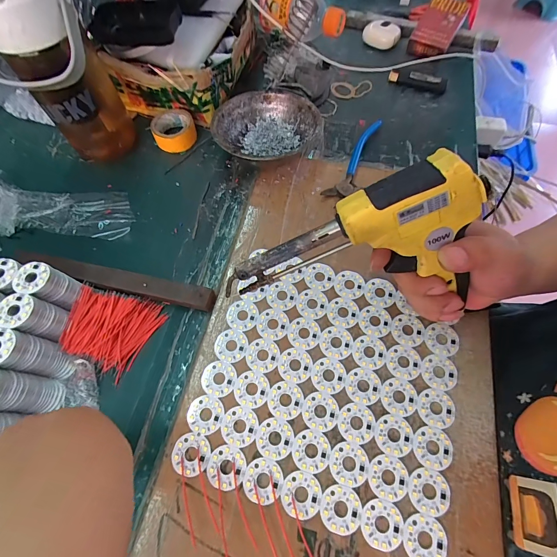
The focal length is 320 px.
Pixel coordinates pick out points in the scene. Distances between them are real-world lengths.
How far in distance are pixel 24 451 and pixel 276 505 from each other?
0.175 m

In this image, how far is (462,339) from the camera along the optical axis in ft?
0.957

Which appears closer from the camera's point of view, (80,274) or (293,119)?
(80,274)

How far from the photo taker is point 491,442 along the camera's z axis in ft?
0.833

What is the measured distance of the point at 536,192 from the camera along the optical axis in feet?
2.691

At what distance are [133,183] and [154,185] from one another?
0.026 metres

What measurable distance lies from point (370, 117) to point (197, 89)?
0.231 metres

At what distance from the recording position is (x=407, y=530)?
231 millimetres

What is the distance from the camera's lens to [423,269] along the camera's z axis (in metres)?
0.242

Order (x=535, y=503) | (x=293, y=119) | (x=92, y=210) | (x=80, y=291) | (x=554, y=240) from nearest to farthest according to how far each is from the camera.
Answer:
(x=535, y=503) < (x=554, y=240) < (x=80, y=291) < (x=92, y=210) < (x=293, y=119)

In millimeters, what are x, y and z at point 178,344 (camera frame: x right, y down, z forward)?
(-96, 63, 301)

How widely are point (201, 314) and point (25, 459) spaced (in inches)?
7.06

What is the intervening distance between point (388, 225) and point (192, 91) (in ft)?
1.055

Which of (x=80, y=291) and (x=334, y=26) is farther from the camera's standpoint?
(x=334, y=26)

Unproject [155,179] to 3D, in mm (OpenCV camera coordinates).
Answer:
(-154, -123, 393)

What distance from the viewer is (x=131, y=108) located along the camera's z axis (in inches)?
17.41

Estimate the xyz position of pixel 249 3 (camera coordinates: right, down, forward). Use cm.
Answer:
(-3.9, -36.8, 42.1)

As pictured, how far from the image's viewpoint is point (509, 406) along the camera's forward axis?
0.260 m

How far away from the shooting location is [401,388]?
27.3 centimetres

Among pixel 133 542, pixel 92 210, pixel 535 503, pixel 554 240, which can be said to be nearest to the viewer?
pixel 535 503

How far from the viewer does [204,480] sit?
0.248 meters

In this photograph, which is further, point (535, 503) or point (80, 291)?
point (80, 291)

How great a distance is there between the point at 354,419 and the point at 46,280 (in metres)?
0.292
